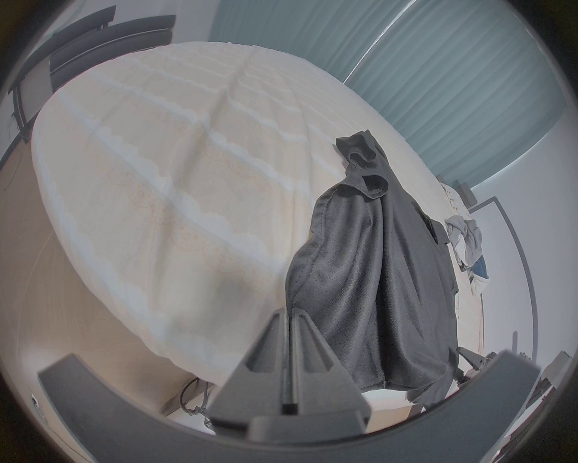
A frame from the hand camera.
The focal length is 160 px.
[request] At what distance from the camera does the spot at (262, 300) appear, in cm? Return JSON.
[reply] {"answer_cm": 9.8}
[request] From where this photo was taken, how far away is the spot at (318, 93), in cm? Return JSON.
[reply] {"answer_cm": 34.0}
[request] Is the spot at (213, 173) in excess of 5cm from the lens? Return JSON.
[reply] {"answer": true}
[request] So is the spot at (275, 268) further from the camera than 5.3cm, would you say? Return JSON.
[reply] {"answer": true}
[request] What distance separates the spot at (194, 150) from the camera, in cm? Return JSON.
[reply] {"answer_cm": 11.4}
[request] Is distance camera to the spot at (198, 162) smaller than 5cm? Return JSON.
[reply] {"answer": false}
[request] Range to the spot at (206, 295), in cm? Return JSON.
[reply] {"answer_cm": 8.5}
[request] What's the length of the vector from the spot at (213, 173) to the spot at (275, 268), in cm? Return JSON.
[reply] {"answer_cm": 9.1}
